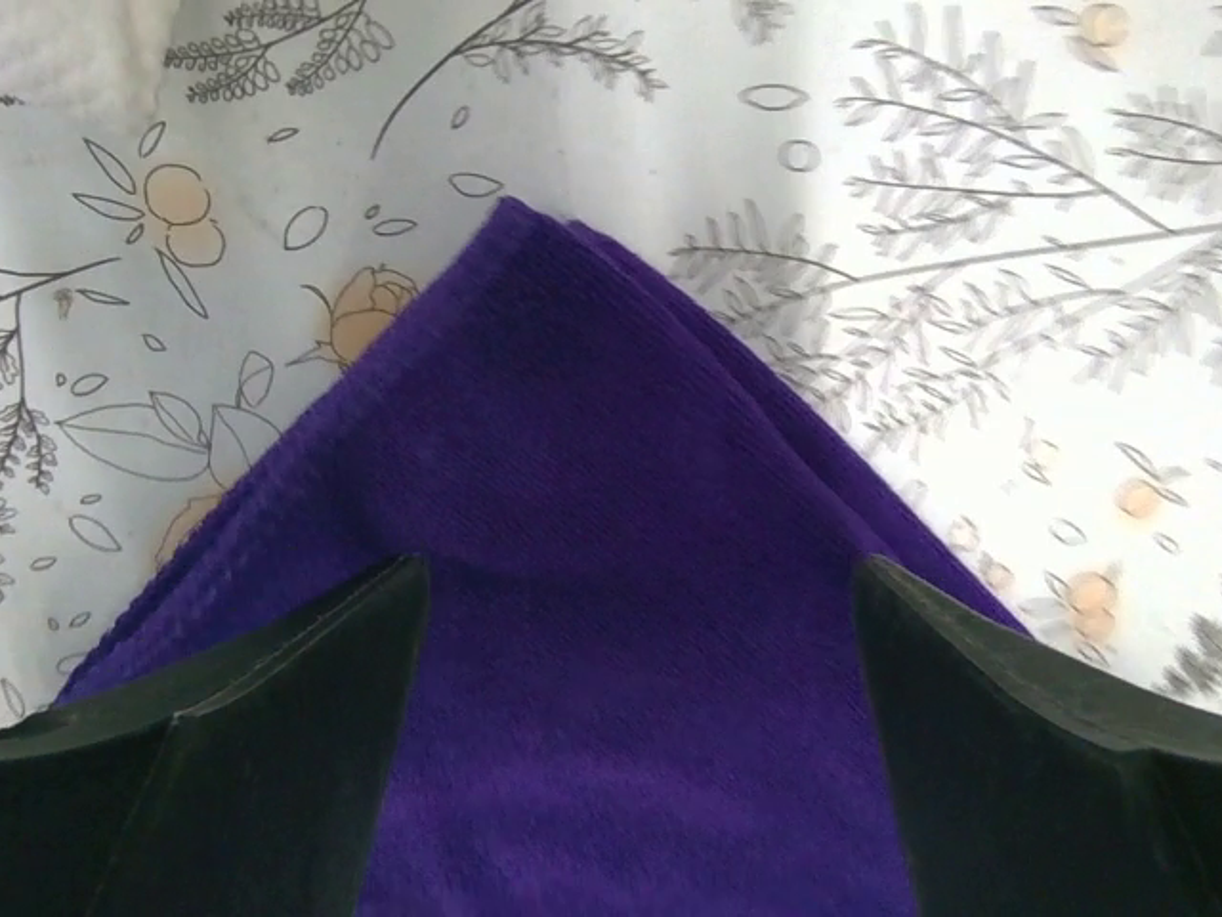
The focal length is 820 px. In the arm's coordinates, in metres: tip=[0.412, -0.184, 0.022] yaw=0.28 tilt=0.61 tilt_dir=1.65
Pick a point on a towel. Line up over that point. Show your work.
Towel: at (62, 52)
Where the gripper would land: (628, 541)
Error right in the image ≈ -0.092 m
Error up in the image ≈ 0.088 m
Image right, in the arm's axes = (cos(yaw), sin(yaw)) = (cos(0.28), sin(0.28)) = (0.961, 0.276)
Image up, in the arm's axes = (-sin(yaw), cos(yaw)) = (-0.276, 0.961)
Move = error right × image right + error up × image up = -0.092 × (0.961, 0.276) + 0.088 × (-0.276, 0.961) = (-0.113, 0.059) m
Target = tip + move = (0.412, -0.184) + (-0.113, 0.059) = (0.299, -0.125) m
Distance to move = √((-0.113)² + 0.059²) = 0.127 m
Lined up before moving (within 0.02 m)? 0.127 ≥ 0.02, so no
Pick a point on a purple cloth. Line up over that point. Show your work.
Purple cloth: at (556, 440)
Where the gripper would land: (628, 541)
Error right in the image ≈ -0.014 m
Error up in the image ≈ 0.022 m
Image right, in the arm's axes = (cos(yaw), sin(yaw)) = (cos(0.28), sin(0.28)) = (0.961, 0.276)
Image up, in the arm's axes = (-sin(yaw), cos(yaw)) = (-0.276, 0.961)
Move = error right × image right + error up × image up = -0.014 × (0.961, 0.276) + 0.022 × (-0.276, 0.961) = (-0.020, 0.017) m
Target = tip + move = (0.412, -0.184) + (-0.020, 0.017) = (0.392, -0.167) m
Distance to move = √((-0.020)² + 0.017²) = 0.026 m
Lined up before moving (within 0.02 m)? 0.026 ≥ 0.02, so no
